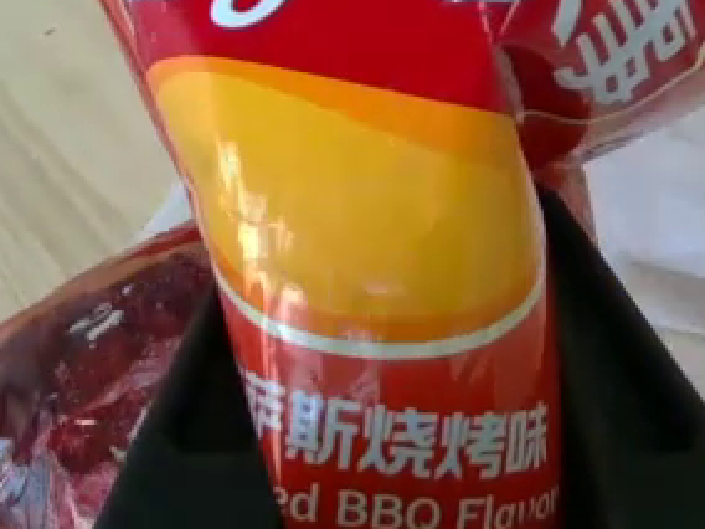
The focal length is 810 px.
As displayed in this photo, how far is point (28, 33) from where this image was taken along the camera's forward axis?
0.49m

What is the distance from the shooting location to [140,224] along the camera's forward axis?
382mm

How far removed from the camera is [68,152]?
0.42 m

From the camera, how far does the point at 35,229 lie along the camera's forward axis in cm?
39.5

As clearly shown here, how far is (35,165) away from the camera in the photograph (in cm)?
42.2

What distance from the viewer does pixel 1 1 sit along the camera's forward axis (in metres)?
0.52

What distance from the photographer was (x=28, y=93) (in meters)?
0.46
